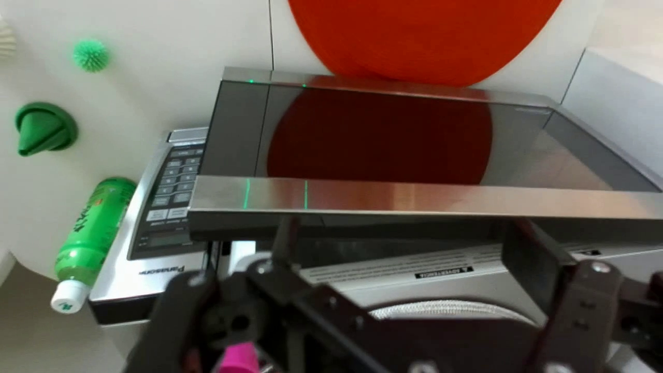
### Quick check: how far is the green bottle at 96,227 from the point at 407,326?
51.3 centimeters

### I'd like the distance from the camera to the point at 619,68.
50.0 centimeters

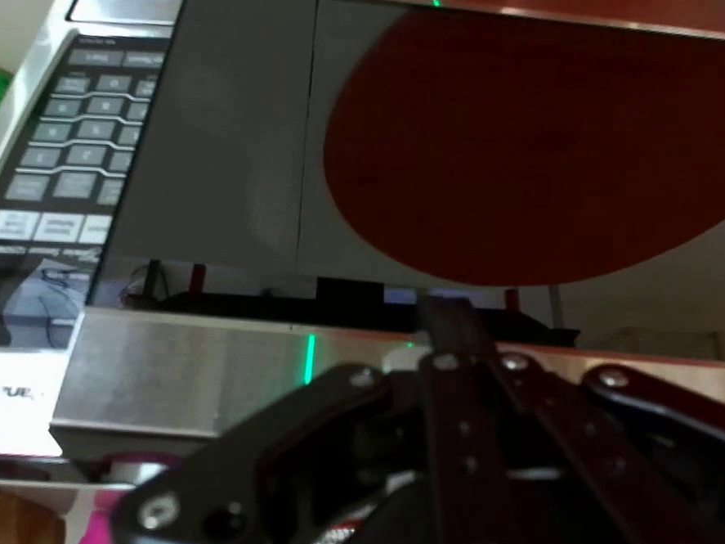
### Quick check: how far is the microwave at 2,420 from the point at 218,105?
15.8 centimeters

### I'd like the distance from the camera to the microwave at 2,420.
20.5 centimeters

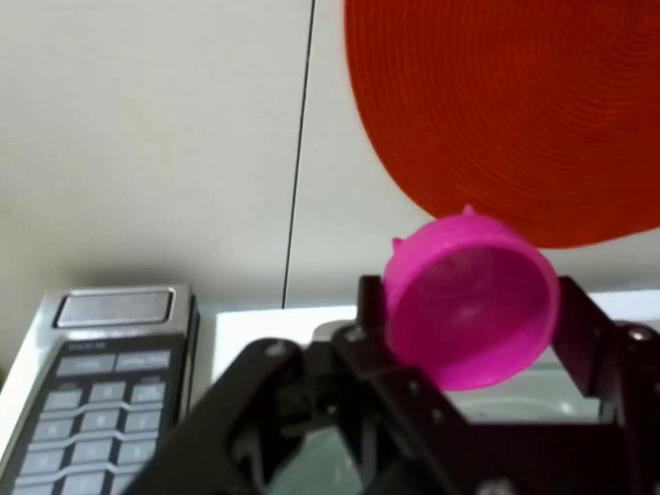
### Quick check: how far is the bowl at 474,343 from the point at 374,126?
17.6 centimeters

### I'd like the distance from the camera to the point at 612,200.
36.5 centimeters

